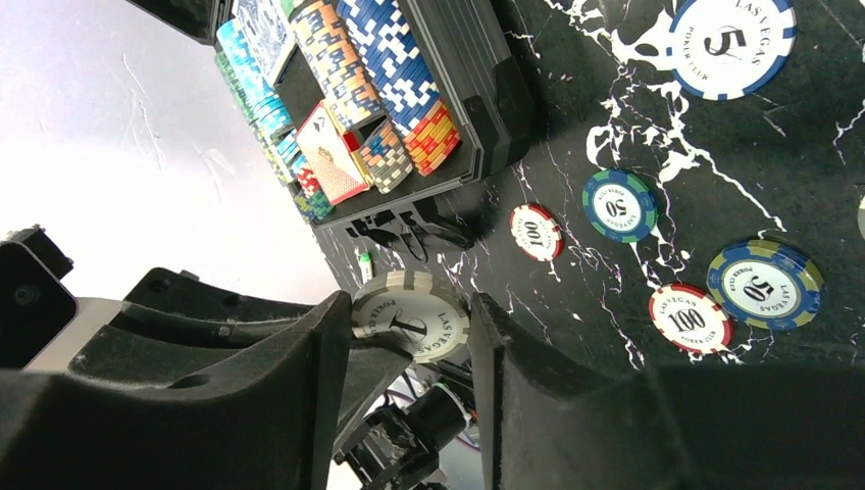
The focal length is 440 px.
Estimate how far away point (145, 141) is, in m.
0.630
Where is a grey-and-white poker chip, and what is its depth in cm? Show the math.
Pixel: (411, 314)
Endpoints: (359, 290), (467, 337)
Size in the image = √((467 - 359)² + (337 - 290)²) = 118 px
Real size ≈ 3.8 cm
Distance from the camera = focal length · real size / size in the image = 440 · 3.8 / 118 = 14.2 cm
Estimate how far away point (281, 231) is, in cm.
72.9
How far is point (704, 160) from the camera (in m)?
0.180
